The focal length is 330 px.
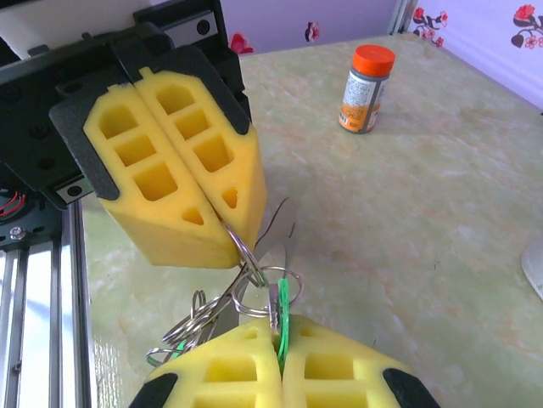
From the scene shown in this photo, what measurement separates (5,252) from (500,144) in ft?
2.108

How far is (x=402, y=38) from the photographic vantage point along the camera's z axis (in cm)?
72.1

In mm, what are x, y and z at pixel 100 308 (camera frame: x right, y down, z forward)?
(-157, 94, 296)

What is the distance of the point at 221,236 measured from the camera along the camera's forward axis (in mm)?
91

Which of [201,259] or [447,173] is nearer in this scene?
[201,259]

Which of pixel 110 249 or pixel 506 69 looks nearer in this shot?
pixel 110 249

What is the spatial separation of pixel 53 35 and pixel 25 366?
0.277m

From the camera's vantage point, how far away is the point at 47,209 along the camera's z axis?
35.5cm

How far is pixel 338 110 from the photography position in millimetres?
522

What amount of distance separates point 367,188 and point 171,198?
353 mm

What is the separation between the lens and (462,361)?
283 millimetres

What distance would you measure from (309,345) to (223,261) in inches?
1.43

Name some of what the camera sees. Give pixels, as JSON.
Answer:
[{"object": "keyring", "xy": [257, 276]}]

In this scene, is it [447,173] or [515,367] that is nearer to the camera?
[515,367]

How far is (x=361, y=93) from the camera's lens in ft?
1.429

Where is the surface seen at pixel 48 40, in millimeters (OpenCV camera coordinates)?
(-74, -54, 107)

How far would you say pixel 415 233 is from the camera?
37.0 centimetres

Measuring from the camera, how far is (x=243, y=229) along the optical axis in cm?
9.3
